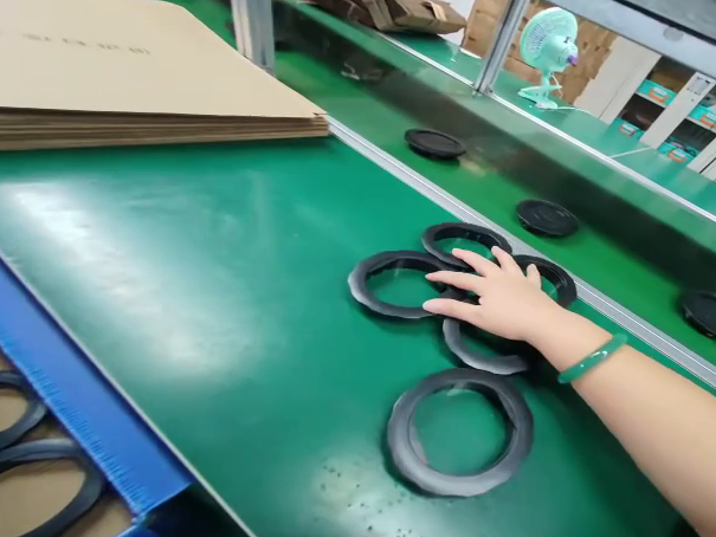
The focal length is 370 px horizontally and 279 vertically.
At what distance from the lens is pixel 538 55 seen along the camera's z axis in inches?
39.39

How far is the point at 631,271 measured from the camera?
484 mm

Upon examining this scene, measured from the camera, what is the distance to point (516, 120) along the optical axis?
0.933m

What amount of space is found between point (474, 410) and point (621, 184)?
0.778 m

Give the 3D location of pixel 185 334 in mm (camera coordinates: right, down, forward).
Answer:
(-303, 170, 966)

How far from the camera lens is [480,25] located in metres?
1.402

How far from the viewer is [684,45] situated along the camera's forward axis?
0.228 m

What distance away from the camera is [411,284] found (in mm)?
449

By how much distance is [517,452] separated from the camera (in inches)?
11.33

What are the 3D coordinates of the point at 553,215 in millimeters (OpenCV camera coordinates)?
(306, -118, 557)

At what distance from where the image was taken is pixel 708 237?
0.682 metres

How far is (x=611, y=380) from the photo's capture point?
0.253 meters

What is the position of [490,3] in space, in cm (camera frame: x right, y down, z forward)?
(46.3, -138.3, 133.0)
